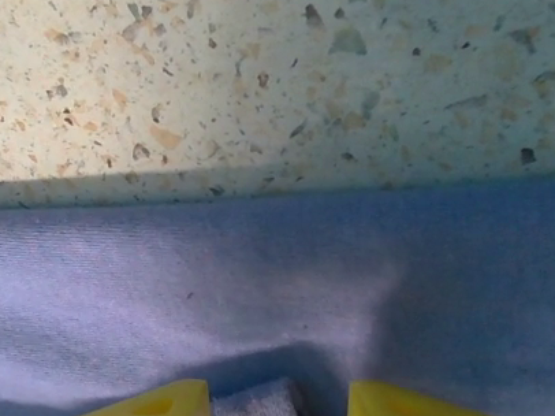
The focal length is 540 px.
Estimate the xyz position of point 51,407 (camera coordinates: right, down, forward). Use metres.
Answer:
(-0.055, 0.048, 0.128)

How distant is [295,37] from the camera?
0.278 ft

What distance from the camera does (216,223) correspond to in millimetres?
97

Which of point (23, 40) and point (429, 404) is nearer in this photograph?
point (429, 404)

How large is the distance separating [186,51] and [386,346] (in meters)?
0.06

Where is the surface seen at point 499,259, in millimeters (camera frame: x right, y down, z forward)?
(35, 8, 85)

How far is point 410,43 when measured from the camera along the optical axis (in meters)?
0.08

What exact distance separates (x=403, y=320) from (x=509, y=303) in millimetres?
18

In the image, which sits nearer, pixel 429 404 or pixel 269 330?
pixel 429 404

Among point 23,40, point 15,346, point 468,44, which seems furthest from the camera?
point 15,346

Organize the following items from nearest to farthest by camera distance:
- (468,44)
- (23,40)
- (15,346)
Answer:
1. (468,44)
2. (23,40)
3. (15,346)

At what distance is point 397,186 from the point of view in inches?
3.47

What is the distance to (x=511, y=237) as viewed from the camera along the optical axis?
0.08 meters

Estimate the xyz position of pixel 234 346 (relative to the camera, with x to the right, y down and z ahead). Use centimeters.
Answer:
(-0.9, 2.8, 10.7)

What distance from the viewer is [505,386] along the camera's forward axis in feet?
0.30

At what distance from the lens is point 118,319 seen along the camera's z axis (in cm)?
11.1

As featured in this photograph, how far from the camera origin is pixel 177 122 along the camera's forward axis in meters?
0.10

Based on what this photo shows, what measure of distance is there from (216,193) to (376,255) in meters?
0.03

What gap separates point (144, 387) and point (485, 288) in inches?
2.92

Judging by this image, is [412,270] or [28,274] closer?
[412,270]

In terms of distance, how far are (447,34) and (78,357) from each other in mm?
99

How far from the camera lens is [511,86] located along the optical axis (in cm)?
7.8
